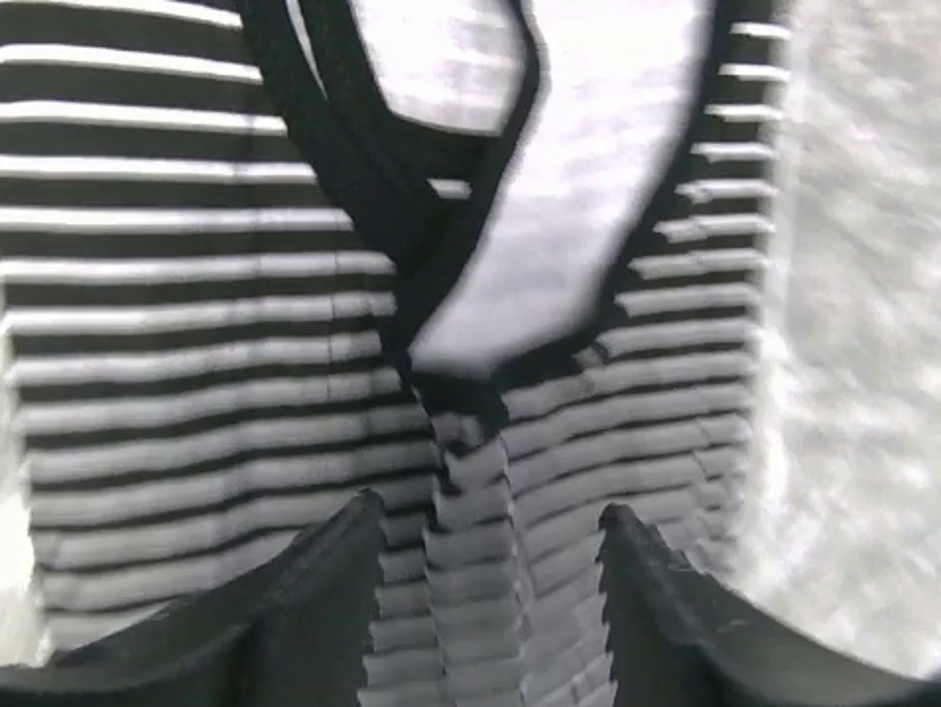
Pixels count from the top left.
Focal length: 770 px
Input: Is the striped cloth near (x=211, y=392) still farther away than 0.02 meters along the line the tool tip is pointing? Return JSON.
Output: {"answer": true}
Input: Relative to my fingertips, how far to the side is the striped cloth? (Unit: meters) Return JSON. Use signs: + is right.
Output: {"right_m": -0.065}
